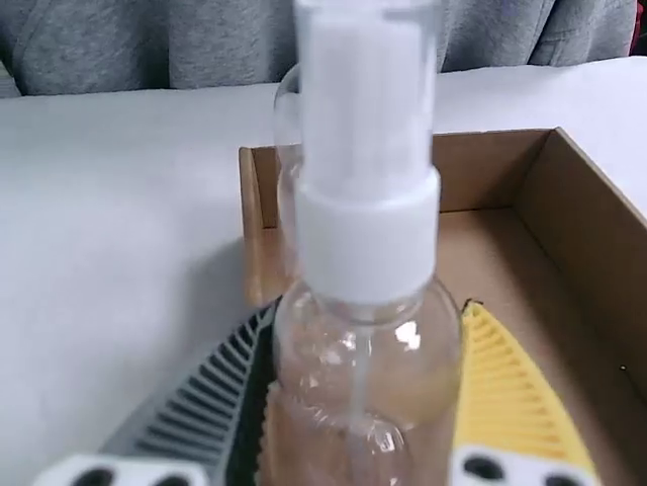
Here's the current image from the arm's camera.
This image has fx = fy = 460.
the box at pixel (485, 166) depth from viewpoint: 10.4 inches
measured depth of the point at (356, 333): 3.7 inches
nearest to cam (the point at (426, 317)|the point at (131, 229)): The point at (426, 317)
camera range to the point at (559, 98): 15.5 inches
farther from lens, the point at (69, 280) or the point at (614, 90): The point at (614, 90)
the point at (131, 229) distance from the box at pixel (485, 166): 8.6 inches
